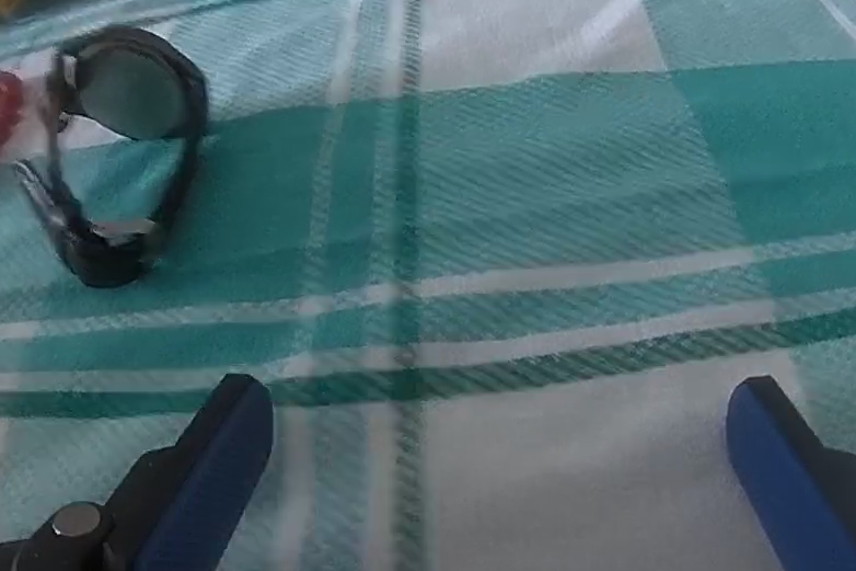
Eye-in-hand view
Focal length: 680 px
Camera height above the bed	117 millimetres
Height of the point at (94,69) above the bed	31 millimetres
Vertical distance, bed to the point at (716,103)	0 millimetres
